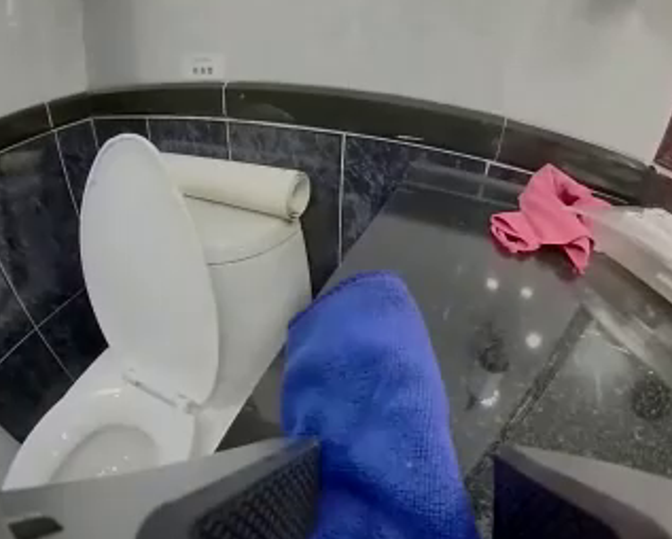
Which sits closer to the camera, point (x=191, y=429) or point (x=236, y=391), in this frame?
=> That's point (x=191, y=429).
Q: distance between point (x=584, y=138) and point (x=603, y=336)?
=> Roughly 12.8 in.
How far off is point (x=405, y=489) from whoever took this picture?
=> Its depth is about 2.9 in.
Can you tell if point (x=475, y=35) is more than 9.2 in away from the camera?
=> yes
